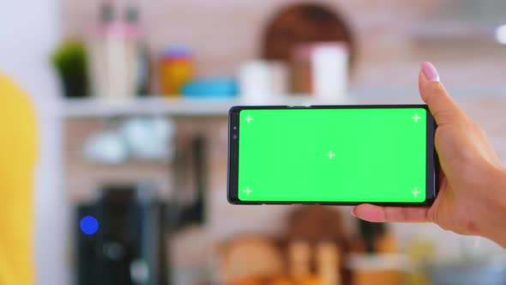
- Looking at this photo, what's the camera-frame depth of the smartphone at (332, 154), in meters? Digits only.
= 0.750
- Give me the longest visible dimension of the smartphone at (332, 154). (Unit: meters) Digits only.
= 0.160
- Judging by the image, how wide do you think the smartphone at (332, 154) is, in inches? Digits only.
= 2.9
